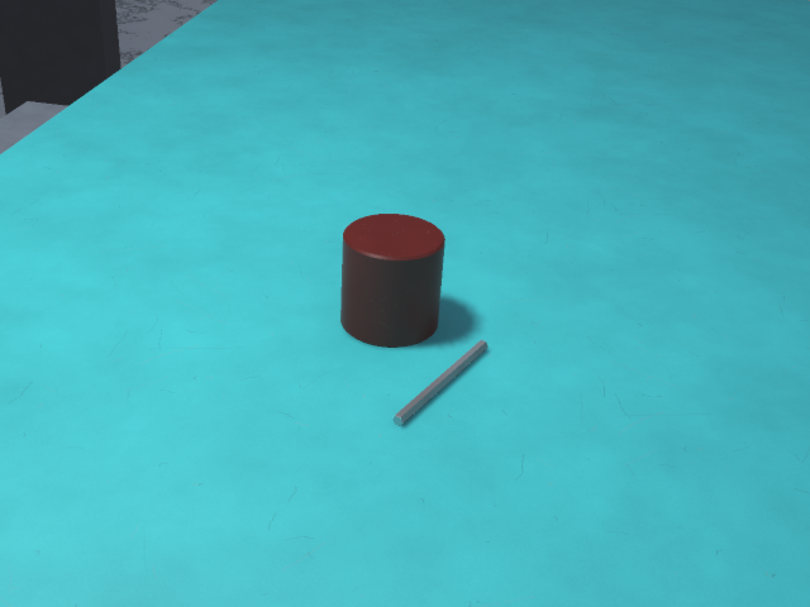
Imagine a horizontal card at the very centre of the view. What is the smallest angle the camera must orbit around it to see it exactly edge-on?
~30 degrees

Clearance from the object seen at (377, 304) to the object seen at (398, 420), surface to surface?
~23 millimeters

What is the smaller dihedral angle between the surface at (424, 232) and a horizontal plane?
~0 degrees

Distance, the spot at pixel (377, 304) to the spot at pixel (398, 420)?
~69 millimeters

